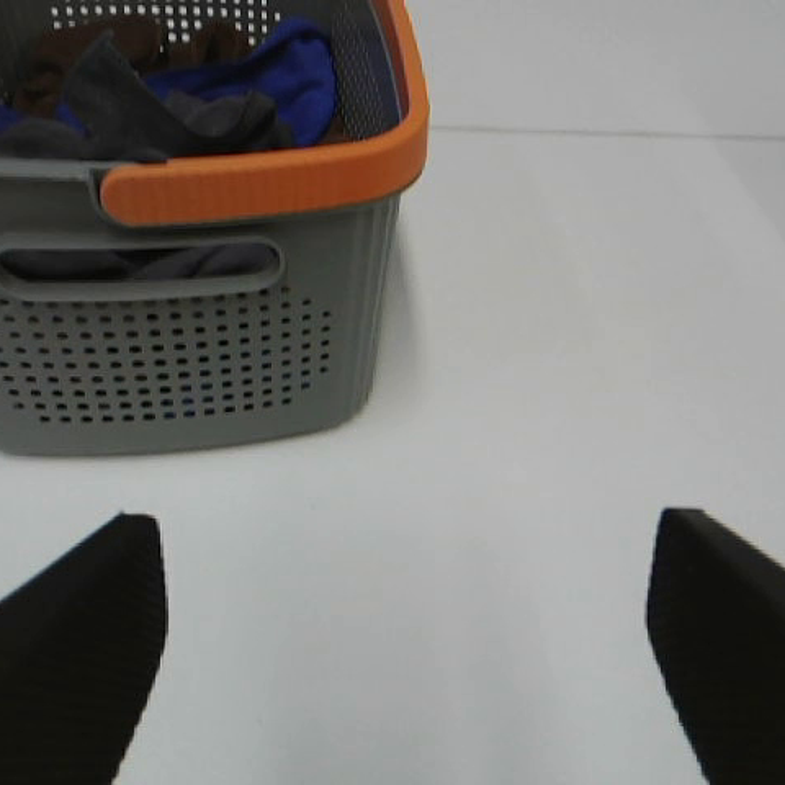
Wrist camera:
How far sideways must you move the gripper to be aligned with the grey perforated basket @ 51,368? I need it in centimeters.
left by 16.7 centimeters

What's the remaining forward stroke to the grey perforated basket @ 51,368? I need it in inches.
~10.5 inches

